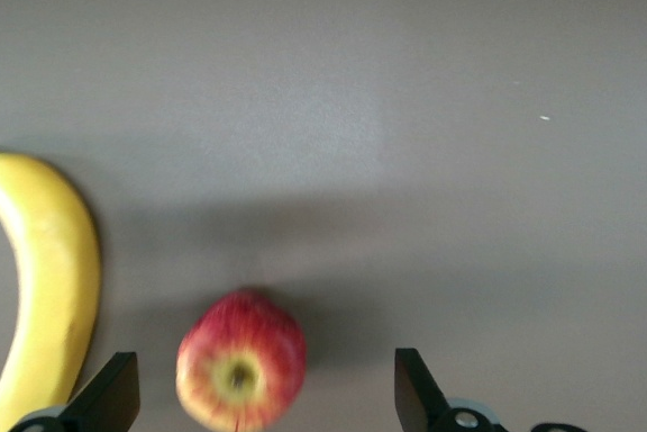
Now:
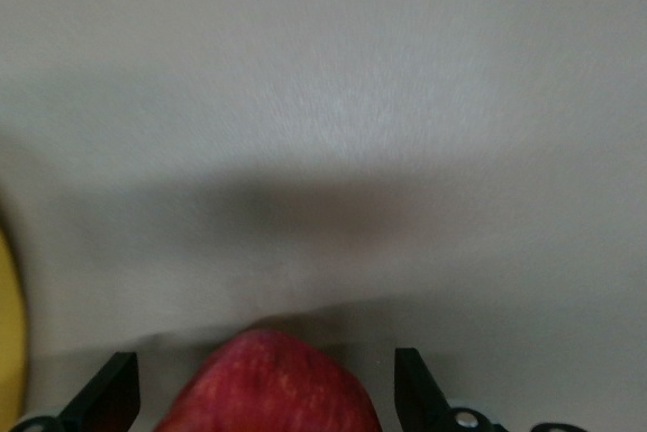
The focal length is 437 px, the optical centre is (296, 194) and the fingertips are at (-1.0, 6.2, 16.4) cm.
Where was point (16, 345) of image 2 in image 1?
[96, 300]
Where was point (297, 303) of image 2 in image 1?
[266, 277]
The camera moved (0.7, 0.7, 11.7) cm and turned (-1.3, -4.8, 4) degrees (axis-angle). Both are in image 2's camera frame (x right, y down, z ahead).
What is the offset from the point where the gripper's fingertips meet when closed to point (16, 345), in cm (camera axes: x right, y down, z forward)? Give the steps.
Same point in image 1: (96, 300)
Lens distortion: small
Corrected for the turn = (96, 300) rotated by (1.3, 4.8, -4) degrees = (147, 298)
Disparity in x = 147 - 16 = 131 px
Pixels from centre = 147 - 296 = -149 px
Depth = (focal length * move right - pixels from centre * move ahead) / disparity = (437 * 0.7 - (-149) * 11.7) / 131 = (305.9 - (-1743.3)) / 131 = 2049.2 / 131 = 15.6 cm
Right of the camera ≈ -10.1 cm
Down from the camera ≈ 5.5 cm
Offset = (right, down, depth) - fingertips = (-10.1, 5.5, 15.6) - (-1.0, 6.2, 16.4) = (-9.1, -0.7, -0.8) cm
Between the fingers? no
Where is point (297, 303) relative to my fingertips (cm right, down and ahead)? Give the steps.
Same point in image 1: (266, 277)
Lens distortion: small
Corrected for the turn = (266, 277) rotated by (1.3, 4.8, -4) degrees = (308, 267)
Disparity in y = 267 - 303 = -36 px
Pixels from centre = 267 - 194 = 73 px
Depth = (focal length * move down - pixels from centre * move ahead) / disparity = (437 * 0.7 - 73 * 11.7) / (-36) = (305.9 - 854.1) / (-36) = -548.2 / (-36) = 15.2 cm
Right of the camera = (x - centre x) * depth / focal length = (297 - 296) * 15.2 / 437 = 0.0 cm
Down from the camera = (y - centre y) * depth / focal length = (303 - 194) * 15.2 / 437 = 3.8 cm
Offset = (right, down, depth) - fingertips = (0.0, 3.8, 15.2) - (-1.0, 6.2, 16.4) = (1.0, -2.4, -1.2) cm
Between the fingers? no
